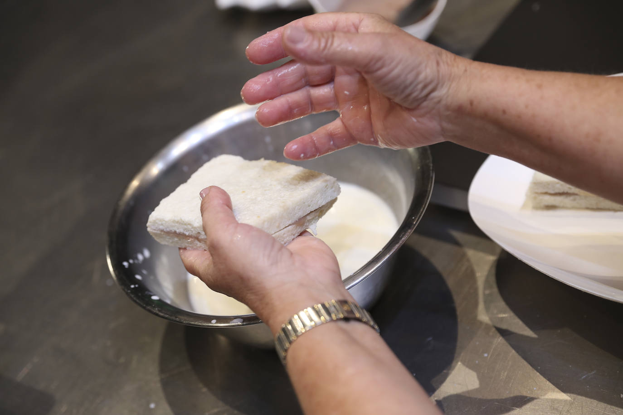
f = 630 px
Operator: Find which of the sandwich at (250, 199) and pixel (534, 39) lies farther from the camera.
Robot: pixel (534, 39)
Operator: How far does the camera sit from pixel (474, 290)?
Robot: about 50.0cm
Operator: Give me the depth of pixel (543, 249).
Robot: about 46.2cm
